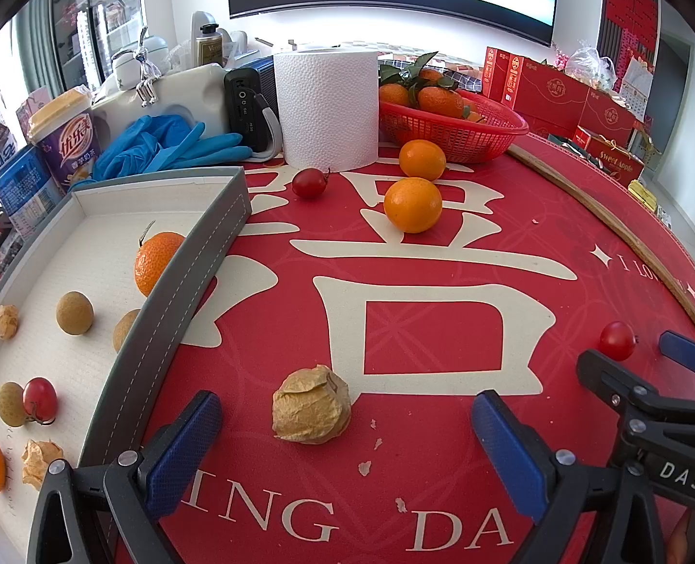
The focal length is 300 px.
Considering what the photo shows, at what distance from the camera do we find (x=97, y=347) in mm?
120

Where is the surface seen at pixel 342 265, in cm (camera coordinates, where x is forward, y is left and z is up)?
(16.0, 0.3, 0.9)

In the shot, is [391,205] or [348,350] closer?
[348,350]

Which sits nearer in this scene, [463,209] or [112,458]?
[112,458]

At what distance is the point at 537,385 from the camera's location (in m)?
0.113

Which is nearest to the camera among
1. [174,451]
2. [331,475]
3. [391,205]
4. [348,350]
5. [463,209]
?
[174,451]

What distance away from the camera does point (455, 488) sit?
0.284 feet

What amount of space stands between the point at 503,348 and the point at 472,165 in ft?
0.636

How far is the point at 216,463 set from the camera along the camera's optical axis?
0.092 meters

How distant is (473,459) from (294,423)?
2.81 inches

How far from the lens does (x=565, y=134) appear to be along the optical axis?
105.0 cm

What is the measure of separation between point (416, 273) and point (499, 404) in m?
0.085

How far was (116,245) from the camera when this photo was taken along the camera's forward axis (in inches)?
6.88

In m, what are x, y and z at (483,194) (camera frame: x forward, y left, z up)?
(0.216, -0.109, 0.073)

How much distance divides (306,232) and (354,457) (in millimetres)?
129

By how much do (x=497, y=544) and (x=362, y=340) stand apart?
0.108 m

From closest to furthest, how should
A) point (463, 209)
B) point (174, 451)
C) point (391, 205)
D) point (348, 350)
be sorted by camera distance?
1. point (174, 451)
2. point (348, 350)
3. point (391, 205)
4. point (463, 209)

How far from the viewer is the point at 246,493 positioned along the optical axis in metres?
0.085

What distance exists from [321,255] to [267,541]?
0.464ft

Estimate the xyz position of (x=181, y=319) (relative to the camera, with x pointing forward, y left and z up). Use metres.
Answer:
(0.126, 0.079, -0.016)

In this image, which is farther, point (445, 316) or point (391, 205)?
point (391, 205)

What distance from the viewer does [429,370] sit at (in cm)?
12.0

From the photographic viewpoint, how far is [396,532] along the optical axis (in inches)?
3.01
